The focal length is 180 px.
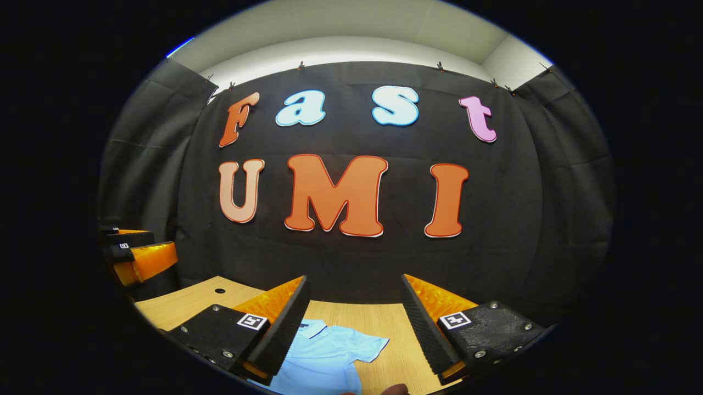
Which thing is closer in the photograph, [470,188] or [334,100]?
[470,188]

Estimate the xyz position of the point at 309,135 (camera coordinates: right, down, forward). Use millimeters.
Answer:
(-172, -302, 642)

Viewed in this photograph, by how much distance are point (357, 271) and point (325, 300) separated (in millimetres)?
222

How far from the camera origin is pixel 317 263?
61.4cm

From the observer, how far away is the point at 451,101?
62.0cm

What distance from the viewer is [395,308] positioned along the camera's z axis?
1.906ft

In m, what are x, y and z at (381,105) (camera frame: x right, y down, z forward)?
(0.122, -0.464, 0.637)

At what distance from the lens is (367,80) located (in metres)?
0.661

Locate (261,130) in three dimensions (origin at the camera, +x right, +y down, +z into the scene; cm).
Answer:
(-41.6, -37.0, 66.7)

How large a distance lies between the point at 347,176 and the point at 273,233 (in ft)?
1.220

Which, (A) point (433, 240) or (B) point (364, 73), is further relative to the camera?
(B) point (364, 73)

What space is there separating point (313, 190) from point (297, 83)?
693 millimetres

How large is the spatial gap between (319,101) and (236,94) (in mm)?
606

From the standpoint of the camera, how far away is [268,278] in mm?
631

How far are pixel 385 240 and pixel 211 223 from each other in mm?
789

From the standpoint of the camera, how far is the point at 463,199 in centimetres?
57.6

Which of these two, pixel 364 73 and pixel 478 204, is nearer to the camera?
pixel 478 204

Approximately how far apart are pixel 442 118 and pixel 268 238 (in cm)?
92.5

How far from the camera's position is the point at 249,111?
2.246 feet

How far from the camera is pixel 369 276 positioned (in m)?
0.611

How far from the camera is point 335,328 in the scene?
42.7cm
